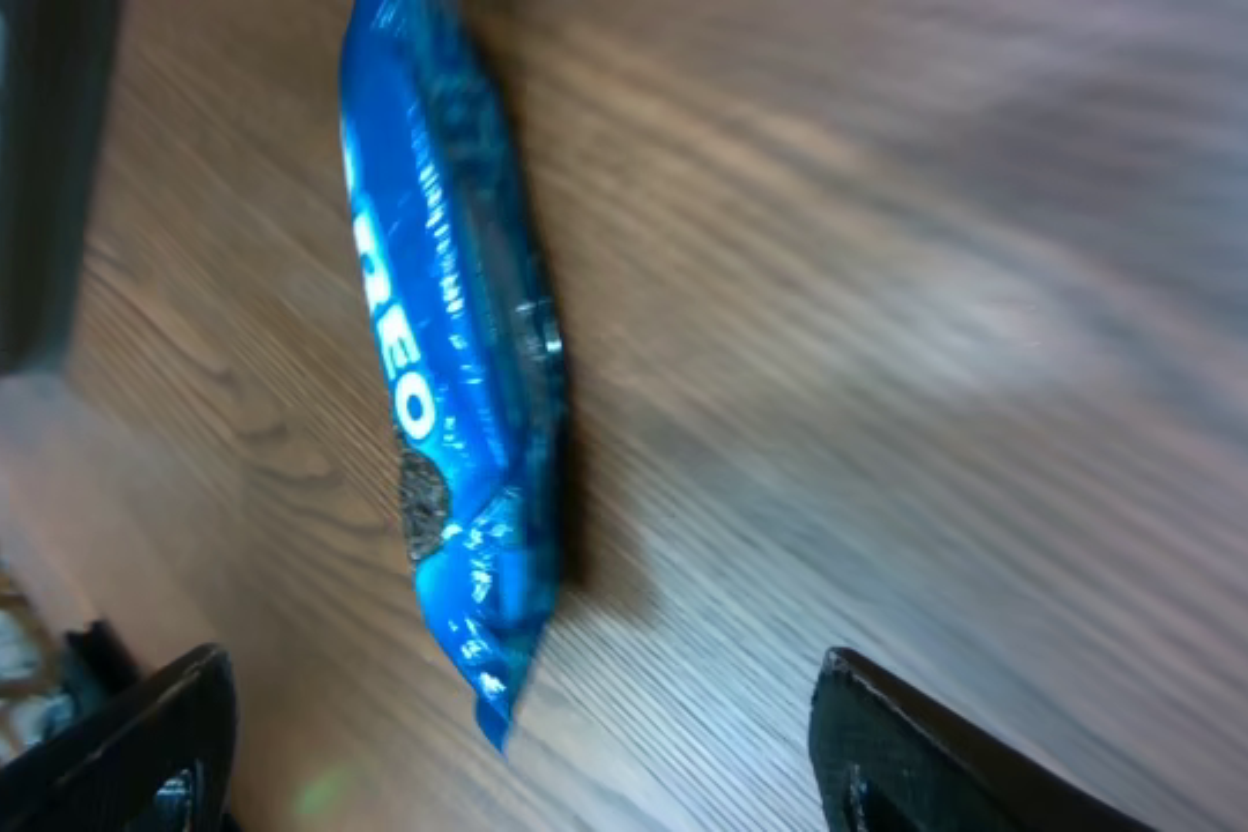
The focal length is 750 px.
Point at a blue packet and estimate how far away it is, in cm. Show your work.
Pixel: (468, 338)
Opposite edges: (386, 381), (559, 352)
Size in the image = √((559 - 386)² + (381 - 352)²) = 175 px
True size ≈ 4.5 cm
Depth = focal length × true size / size in the image = 750 × 4.5 / 175 = 19.3 cm
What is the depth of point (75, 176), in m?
0.34
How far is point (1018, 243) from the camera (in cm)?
14.1
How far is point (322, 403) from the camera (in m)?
0.27
